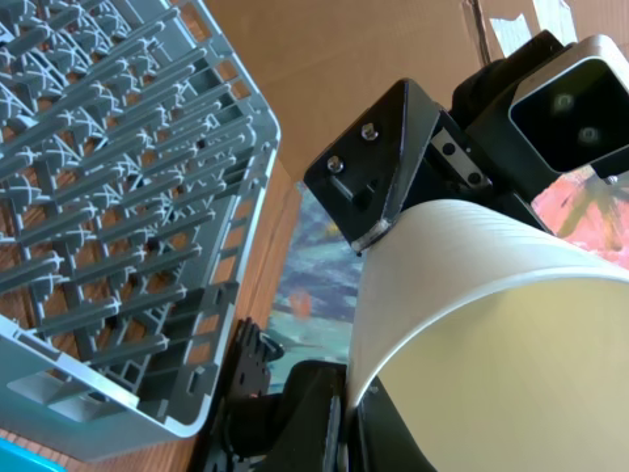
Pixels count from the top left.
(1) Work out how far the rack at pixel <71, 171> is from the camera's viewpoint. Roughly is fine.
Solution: Approximately 43 cm
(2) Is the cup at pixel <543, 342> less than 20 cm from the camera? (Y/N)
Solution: Y
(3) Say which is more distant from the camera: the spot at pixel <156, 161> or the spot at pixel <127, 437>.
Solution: The spot at pixel <156, 161>
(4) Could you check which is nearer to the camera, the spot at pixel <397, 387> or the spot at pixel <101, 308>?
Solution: The spot at pixel <397, 387>
